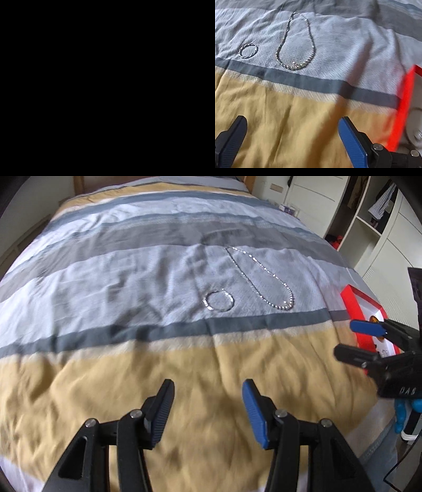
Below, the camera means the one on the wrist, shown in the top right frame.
The surface at (306, 70) or the surface at (234, 15): which one is nearer the camera?
the surface at (306, 70)
Verify: the surface at (345, 136) has smaller depth from the camera than the surface at (247, 154).
yep
I'm wondering how far the surface at (345, 136) is from the surface at (248, 34).
28 centimetres
Tell which is farther away: the surface at (248, 34) or the surface at (324, 102).
the surface at (248, 34)
